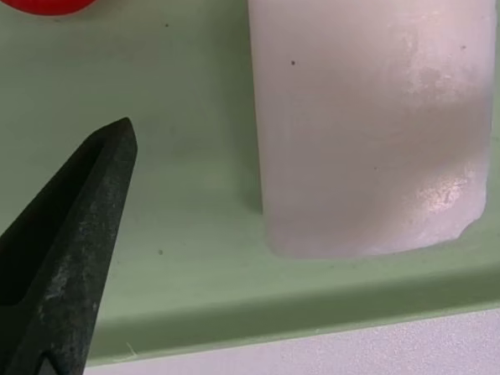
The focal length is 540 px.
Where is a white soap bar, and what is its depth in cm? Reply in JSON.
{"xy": [371, 79], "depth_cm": 12.9}
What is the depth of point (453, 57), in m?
0.129
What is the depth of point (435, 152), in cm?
13.6
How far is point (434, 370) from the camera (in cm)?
19.2
